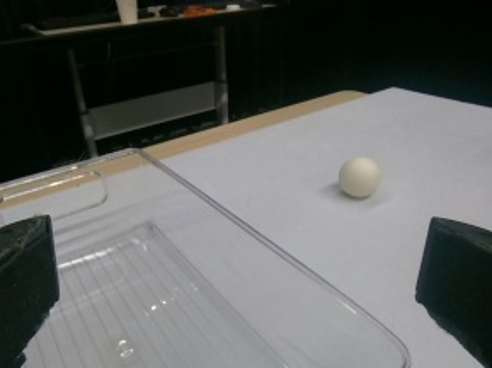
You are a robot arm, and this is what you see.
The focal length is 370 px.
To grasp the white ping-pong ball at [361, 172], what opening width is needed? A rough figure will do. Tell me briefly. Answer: Just about 4 cm.
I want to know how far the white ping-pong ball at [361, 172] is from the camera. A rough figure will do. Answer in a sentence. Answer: That's 36 cm.
